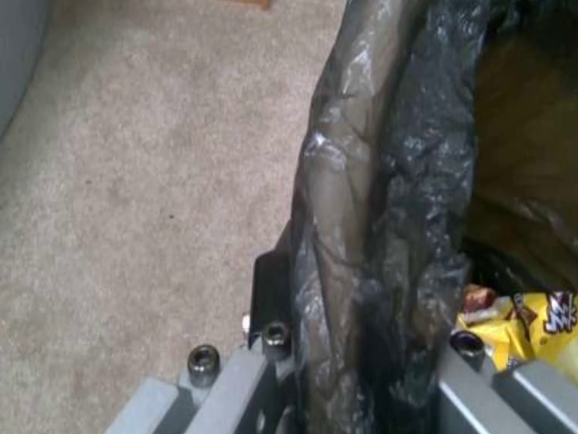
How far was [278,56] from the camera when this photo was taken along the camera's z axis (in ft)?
2.615

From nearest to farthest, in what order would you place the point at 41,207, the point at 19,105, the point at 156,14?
the point at 41,207 → the point at 19,105 → the point at 156,14

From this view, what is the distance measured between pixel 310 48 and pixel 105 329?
58.9 cm

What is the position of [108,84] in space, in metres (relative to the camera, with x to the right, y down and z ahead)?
(-0.345, -0.190, 0.708)

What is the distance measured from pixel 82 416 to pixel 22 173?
33.6 centimetres

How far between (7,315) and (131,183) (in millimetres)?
222

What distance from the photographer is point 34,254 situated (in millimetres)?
526

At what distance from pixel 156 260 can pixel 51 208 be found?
18.4cm

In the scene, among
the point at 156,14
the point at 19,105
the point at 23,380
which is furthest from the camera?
the point at 156,14

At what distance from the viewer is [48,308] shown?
0.493m

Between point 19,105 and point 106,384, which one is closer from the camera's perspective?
point 106,384

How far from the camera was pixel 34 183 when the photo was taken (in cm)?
58.6

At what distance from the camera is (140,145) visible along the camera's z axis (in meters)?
0.645

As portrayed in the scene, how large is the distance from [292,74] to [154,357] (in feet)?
1.622

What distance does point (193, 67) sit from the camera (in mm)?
752

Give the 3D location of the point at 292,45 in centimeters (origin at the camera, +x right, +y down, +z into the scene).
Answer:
(0.8, -27.8, 81.9)

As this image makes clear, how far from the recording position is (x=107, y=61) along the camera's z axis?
0.738m

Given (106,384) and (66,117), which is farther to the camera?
(66,117)

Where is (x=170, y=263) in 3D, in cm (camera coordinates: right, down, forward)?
(-17.5, 5.2, 54.4)

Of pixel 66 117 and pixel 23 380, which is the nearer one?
pixel 23 380

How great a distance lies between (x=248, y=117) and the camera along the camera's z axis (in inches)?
27.70

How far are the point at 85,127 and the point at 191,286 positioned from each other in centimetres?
31.6

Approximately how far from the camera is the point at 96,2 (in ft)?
2.695
